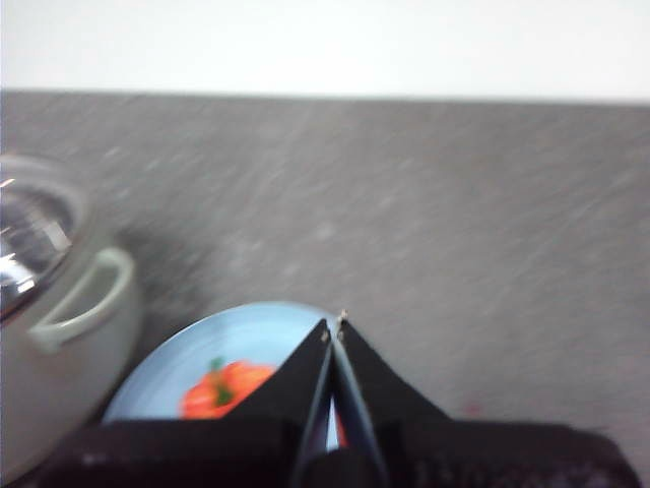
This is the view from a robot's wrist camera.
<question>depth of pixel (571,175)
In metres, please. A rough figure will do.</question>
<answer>0.56 metres</answer>
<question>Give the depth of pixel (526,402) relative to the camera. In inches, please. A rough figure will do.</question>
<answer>14 inches</answer>
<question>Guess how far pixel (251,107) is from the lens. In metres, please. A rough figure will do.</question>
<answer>0.76 metres</answer>
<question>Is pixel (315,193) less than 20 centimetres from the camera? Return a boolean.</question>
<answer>false</answer>
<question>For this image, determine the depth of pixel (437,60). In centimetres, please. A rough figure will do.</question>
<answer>71 centimetres</answer>
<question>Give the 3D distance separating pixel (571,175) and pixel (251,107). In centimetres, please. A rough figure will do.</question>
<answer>49 centimetres</answer>
